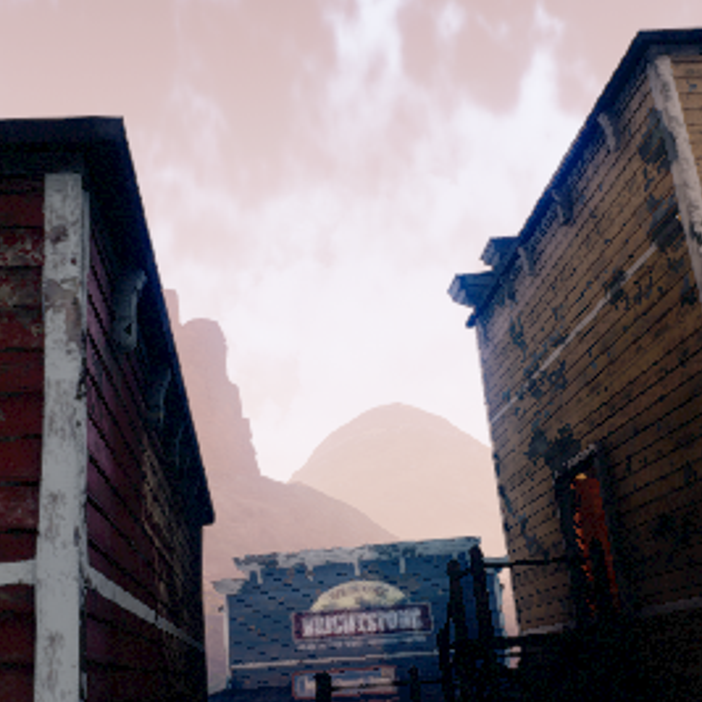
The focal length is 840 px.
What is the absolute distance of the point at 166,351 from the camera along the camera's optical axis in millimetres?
6618

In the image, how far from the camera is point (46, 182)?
4.18 m

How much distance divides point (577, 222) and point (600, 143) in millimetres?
1239

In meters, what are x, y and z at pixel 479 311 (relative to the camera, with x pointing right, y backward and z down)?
(2.45, -16.66, -0.72)

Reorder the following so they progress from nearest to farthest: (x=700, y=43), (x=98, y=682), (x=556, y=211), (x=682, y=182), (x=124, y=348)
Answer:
(x=98, y=682) < (x=124, y=348) < (x=682, y=182) < (x=700, y=43) < (x=556, y=211)

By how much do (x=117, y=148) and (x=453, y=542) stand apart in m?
27.8

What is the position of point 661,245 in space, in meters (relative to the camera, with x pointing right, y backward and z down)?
(3.52, -10.04, -1.17)

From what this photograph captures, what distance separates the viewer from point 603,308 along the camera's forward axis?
1158cm

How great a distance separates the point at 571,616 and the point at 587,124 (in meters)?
7.16

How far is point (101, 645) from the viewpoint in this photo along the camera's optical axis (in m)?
4.02

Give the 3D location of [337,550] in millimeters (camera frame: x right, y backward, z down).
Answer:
(-554, -30516, 7408)

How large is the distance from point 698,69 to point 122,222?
783 centimetres

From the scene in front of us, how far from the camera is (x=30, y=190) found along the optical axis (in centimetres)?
418

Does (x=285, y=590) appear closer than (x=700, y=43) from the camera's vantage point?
No

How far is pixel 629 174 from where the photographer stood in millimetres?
10757

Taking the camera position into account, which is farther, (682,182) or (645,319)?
(645,319)

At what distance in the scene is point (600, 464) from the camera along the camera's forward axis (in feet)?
38.0

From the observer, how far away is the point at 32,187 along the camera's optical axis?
4.17 meters

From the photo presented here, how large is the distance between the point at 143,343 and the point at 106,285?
1590 millimetres

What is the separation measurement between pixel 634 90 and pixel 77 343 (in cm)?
869

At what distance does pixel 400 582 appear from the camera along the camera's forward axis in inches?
1193

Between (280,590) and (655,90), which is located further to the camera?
(280,590)

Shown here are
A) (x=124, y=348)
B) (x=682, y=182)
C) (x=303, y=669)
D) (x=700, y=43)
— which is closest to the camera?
(x=124, y=348)
